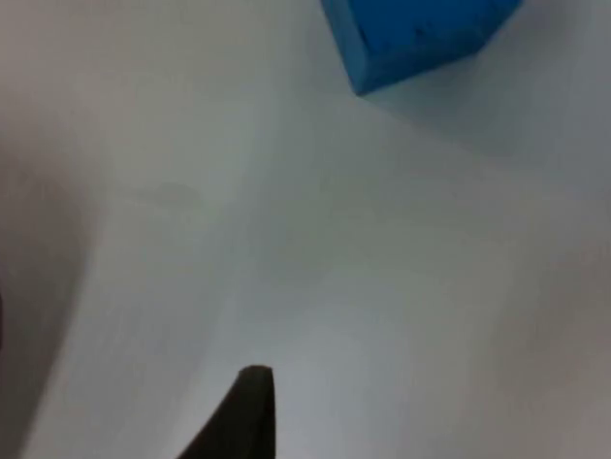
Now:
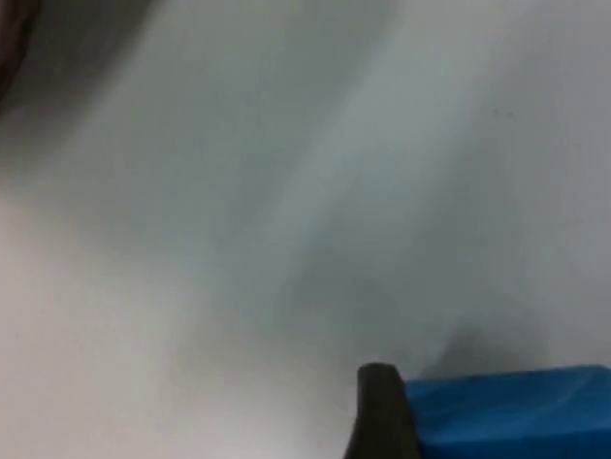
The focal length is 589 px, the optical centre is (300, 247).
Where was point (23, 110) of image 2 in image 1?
out of view
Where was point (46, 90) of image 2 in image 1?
out of view
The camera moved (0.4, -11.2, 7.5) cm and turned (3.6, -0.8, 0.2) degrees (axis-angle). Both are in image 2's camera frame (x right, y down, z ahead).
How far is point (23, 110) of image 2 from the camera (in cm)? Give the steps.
In image 1: out of view, so can't triangulate
Depth by eye ≈ 15.2 cm
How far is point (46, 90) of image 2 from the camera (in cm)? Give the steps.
In image 1: out of view, so can't triangulate
Depth by eye ≈ 15.2 cm
